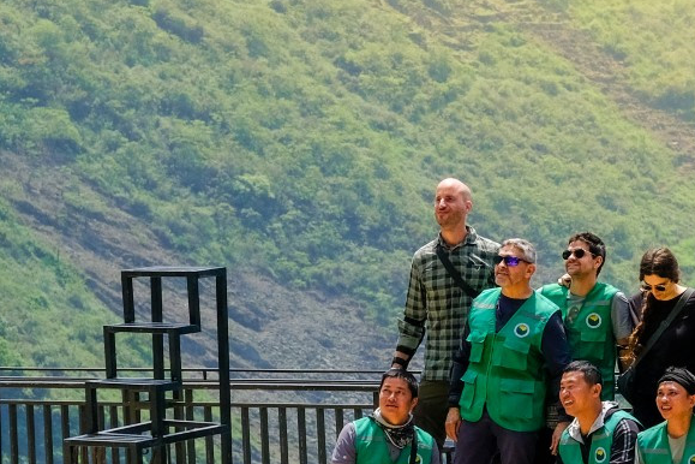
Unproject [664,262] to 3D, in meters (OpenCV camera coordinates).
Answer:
(1.29, 0.12, 15.79)

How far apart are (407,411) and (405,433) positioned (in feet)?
0.31

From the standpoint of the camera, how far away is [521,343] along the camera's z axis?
1619 cm

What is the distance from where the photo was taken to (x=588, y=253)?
53.1 ft

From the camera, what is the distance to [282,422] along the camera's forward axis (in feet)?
68.0

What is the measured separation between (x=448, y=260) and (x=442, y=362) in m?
0.52

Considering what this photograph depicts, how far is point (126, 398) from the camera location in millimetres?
21195

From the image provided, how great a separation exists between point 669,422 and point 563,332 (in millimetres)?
1002

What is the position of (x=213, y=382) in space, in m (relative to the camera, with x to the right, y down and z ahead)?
(-0.70, 0.79, 20.24)

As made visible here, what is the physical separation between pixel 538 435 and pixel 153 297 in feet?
8.24

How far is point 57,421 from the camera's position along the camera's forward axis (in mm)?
74089

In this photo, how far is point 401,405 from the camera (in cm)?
1631

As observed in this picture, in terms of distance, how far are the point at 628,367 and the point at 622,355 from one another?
19cm

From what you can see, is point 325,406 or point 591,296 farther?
point 325,406

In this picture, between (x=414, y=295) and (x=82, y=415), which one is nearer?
(x=414, y=295)

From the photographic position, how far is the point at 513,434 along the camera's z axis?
16.3 meters

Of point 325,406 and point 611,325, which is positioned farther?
point 325,406

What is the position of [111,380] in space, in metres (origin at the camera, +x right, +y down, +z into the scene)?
(-1.01, 0.64, 16.57)

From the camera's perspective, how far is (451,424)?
1659 cm

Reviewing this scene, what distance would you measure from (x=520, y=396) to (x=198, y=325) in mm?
1912

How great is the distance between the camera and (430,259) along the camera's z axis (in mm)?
17267
